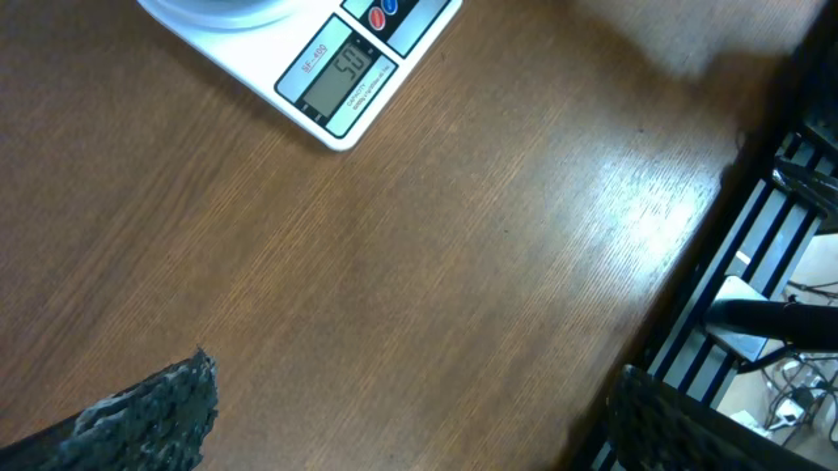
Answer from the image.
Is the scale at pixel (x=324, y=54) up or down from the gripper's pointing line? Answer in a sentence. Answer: Shift up.
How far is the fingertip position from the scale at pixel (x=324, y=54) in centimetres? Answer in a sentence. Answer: The scale sits 25.3 cm from the gripper's fingertips.
